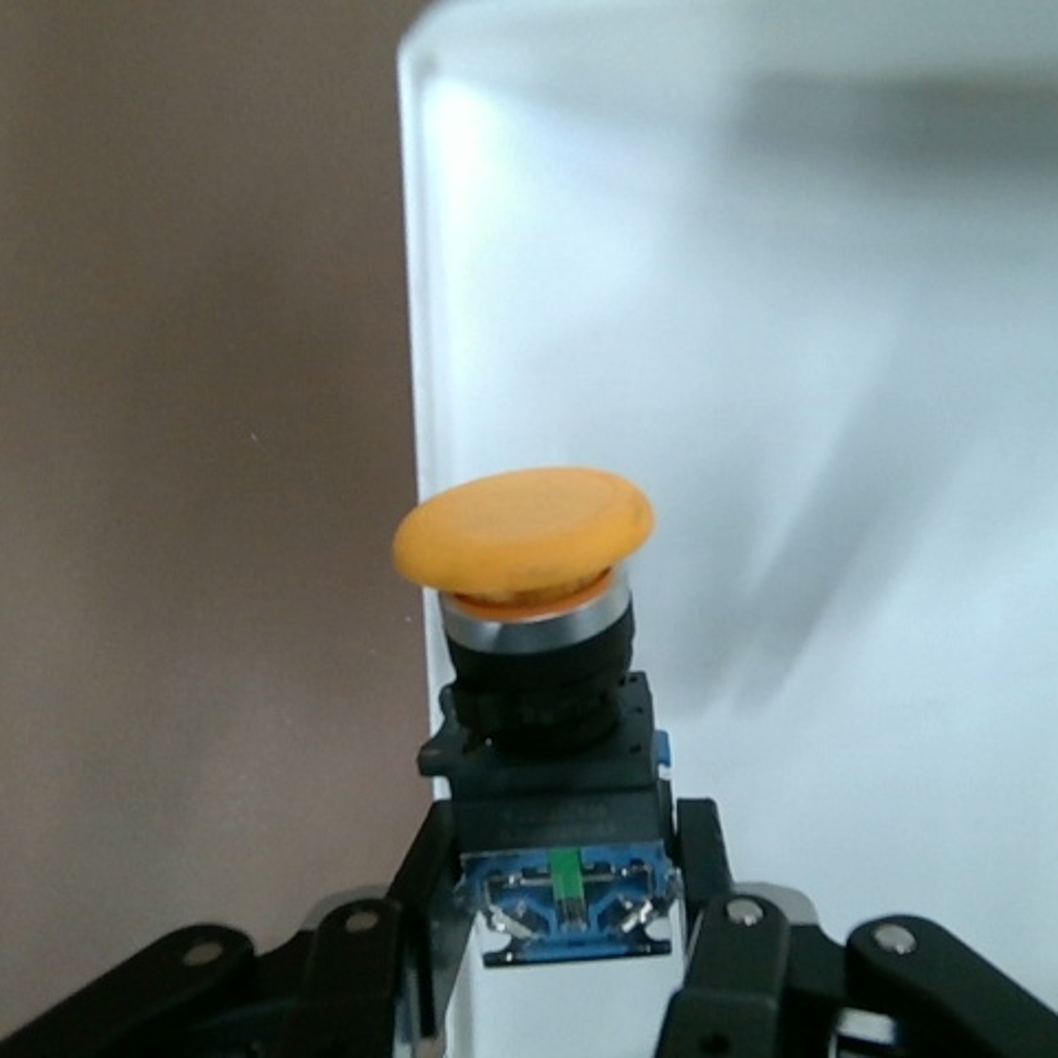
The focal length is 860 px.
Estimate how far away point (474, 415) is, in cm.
28.7
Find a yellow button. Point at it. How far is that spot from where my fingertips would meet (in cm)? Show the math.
Where the fingertips would meet: at (572, 843), depth ~ 16.4 cm
Yellow button: at (523, 538), depth ~ 12.4 cm
Ahead = object depth - fingertip depth = 12.4 - 16.4 = -4.0 cm
Right of the fingertips ~ -0.4 cm
Down from the fingertips ~ -5.9 cm
Straight-line distance = sqrt(ahead**2 + right**2 + down**2) = sqrt((-4.0)**2 + (-0.4)**2 + (-5.9)**2) = 7.1 cm
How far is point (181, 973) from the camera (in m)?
0.10
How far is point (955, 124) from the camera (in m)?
0.27
